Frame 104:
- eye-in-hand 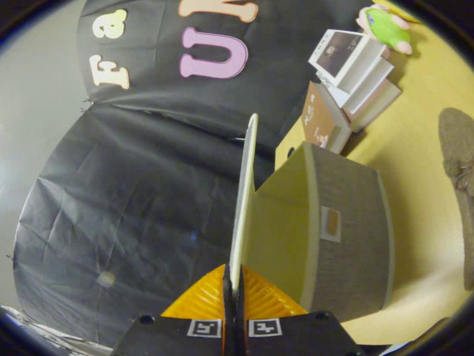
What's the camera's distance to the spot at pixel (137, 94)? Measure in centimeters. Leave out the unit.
89.4
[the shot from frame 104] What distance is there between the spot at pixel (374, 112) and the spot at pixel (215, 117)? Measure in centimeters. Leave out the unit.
80.8
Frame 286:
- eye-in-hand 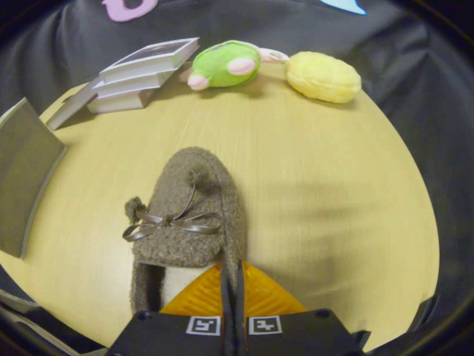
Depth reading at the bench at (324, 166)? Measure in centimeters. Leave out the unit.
25.4
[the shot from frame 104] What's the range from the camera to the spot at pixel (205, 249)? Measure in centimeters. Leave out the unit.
75.1
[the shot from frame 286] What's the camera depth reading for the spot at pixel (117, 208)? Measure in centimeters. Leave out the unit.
21.9
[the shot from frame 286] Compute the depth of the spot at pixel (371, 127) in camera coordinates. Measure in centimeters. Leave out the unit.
30.2
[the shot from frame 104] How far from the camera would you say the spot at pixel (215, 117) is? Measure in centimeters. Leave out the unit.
96.9
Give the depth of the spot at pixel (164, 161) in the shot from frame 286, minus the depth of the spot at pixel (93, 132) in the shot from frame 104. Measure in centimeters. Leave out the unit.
-61.9
